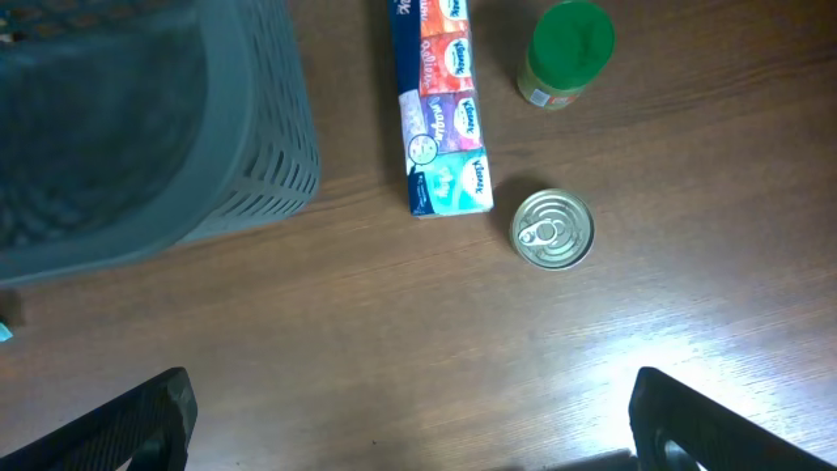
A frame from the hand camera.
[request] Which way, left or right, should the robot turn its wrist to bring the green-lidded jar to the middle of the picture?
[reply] Right.
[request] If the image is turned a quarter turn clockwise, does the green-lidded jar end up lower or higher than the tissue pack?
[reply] Lower.
